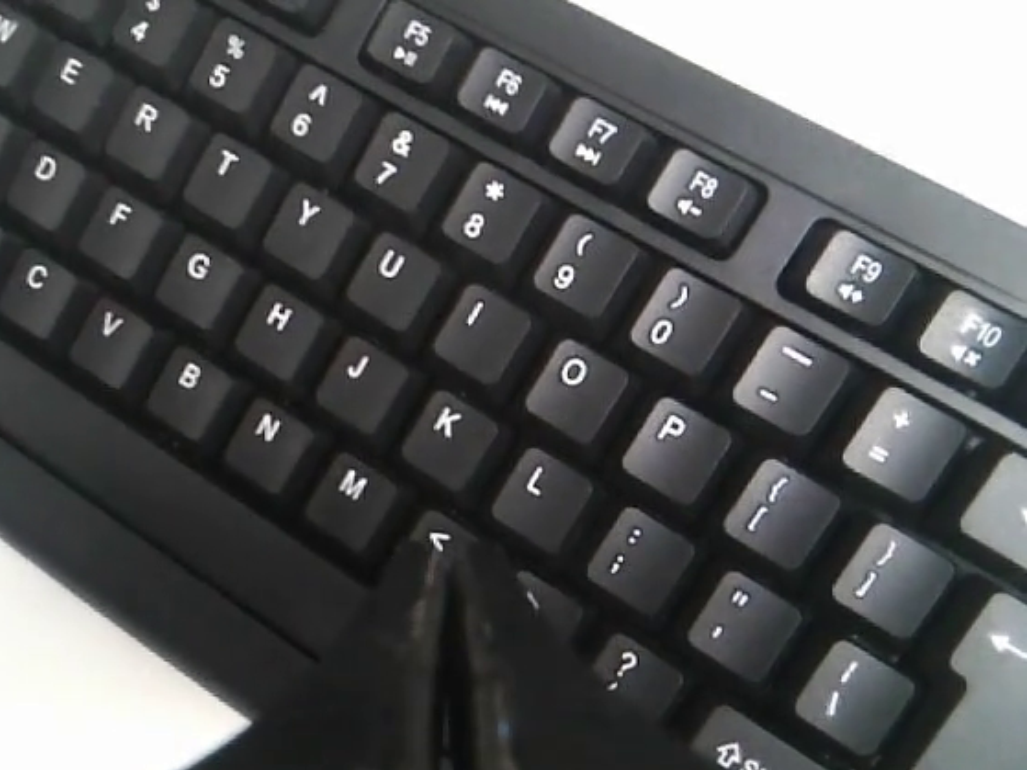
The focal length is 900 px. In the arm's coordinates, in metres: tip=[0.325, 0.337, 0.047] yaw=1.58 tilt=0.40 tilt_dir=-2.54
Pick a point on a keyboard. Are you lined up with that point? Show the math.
Keyboard: pixel (245, 298)
Spot straight below the gripper: (494, 590)
Error right in the image ≈ -0.050 m
Error up in the image ≈ 0.051 m
Image right, in the arm's axes = (cos(yaw), sin(yaw)) = (cos(1.58), sin(1.58)) = (-0.009, 1.000)
Image up, in the arm's axes = (-sin(yaw), cos(yaw)) = (-1.000, -0.009)
Move = error right × image right + error up × image up = -0.050 × (-0.009, 1.000) + 0.051 × (-1.000, -0.009) = (-0.051, -0.050) m
New position = tip + move = (0.325, 0.337) + (-0.051, -0.050) = (0.274, 0.287) m
Distance to move = √((-0.051)² + (-0.050)²) = 0.071 m
Lined up (within 0.02 m)? 0.071 ≥ 0.02, so no
